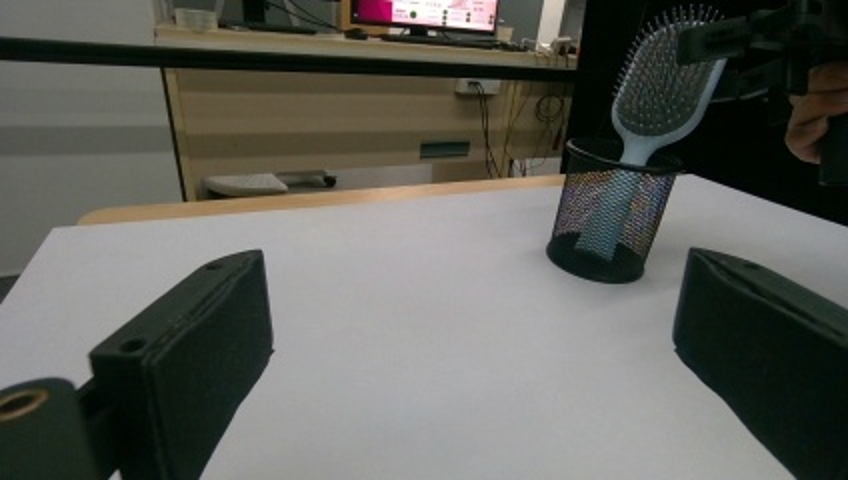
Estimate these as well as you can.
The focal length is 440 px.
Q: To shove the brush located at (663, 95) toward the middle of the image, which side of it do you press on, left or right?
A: Right
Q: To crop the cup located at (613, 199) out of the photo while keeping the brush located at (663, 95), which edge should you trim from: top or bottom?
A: Bottom
